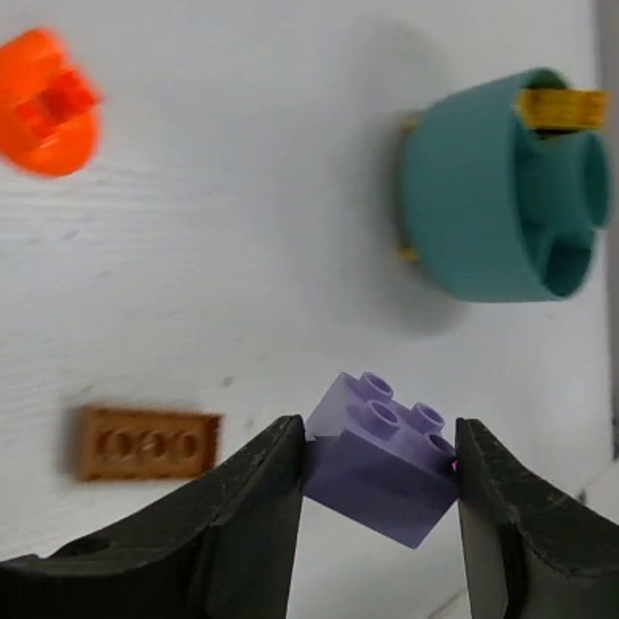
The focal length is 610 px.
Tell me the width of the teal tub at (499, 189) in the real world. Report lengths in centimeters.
14.6 cm
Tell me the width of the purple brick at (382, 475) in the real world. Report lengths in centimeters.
4.1 cm
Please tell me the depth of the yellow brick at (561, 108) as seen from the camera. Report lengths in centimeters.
39.5 cm
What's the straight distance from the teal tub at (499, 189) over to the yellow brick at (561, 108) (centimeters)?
9.3 cm
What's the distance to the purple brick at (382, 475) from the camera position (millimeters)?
136 mm
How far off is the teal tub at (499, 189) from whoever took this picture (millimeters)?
350 mm
